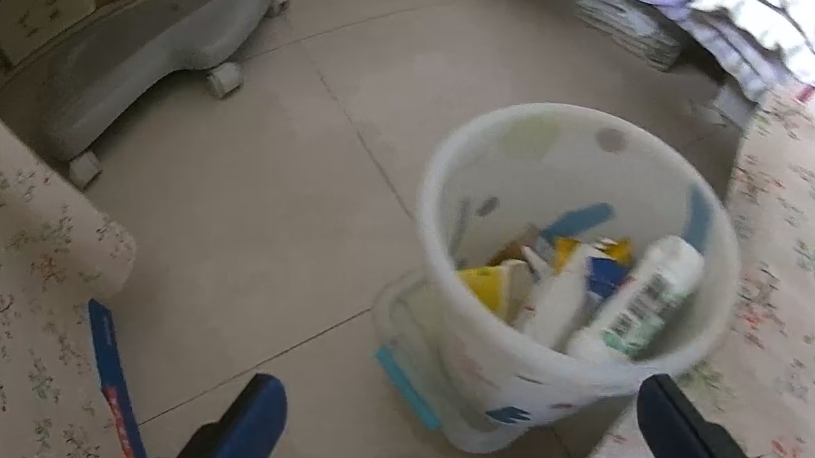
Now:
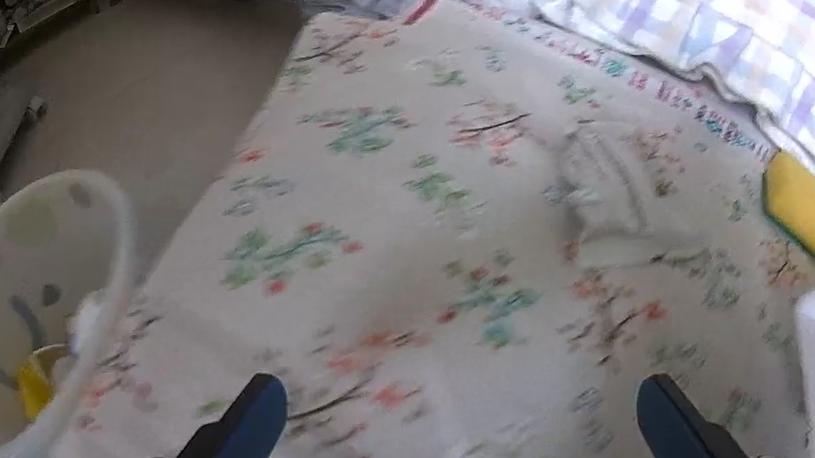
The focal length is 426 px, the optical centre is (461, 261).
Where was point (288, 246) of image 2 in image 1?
[814, 254]
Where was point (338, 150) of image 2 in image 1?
[813, 199]
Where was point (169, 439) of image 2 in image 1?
[793, 353]
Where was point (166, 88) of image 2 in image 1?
[443, 27]
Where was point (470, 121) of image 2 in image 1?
out of view
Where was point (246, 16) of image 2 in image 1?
out of view
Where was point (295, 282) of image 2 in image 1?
out of view
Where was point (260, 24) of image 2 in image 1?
out of view
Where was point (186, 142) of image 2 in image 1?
[478, 88]
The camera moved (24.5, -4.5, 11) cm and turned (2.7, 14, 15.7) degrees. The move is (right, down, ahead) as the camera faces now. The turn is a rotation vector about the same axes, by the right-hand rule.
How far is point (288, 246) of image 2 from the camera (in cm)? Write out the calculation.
Match in image 1: (814, 254)
Lens distortion: too large to triangulate
Depth by eye ≈ 16.2 cm
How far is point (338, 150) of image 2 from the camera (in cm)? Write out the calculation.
Match in image 1: (813, 199)
Lens distortion: too large to triangulate
Depth by eye ≈ 19.5 cm
